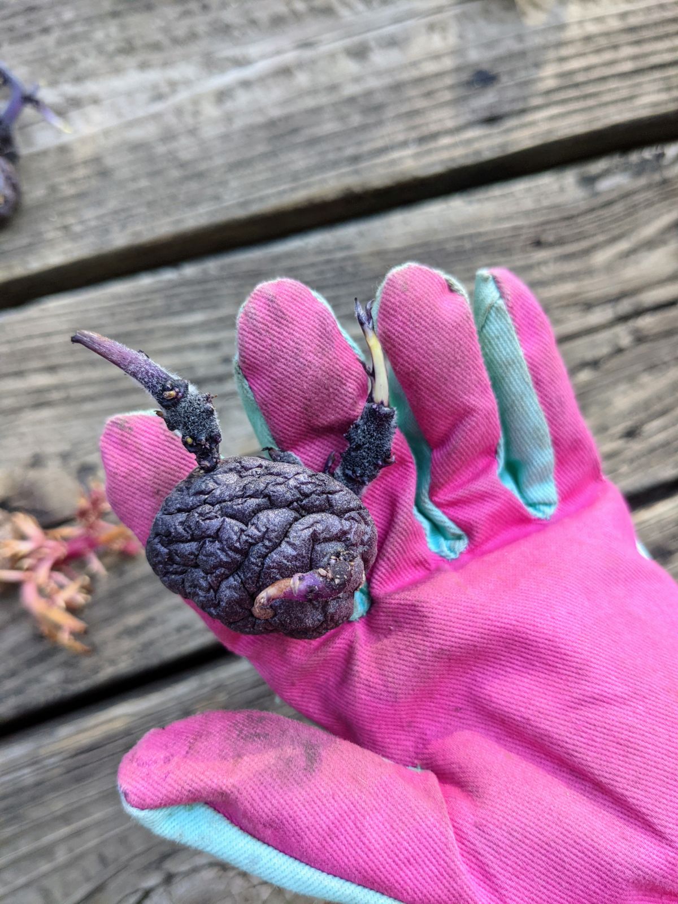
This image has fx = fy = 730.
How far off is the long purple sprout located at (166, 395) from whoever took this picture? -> Approx. 0.145 m
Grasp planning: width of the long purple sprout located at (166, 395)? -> Approx. 0.008 m
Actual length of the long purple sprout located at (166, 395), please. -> Approx. 0.038 m
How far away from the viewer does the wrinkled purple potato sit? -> Approx. 0.153 m
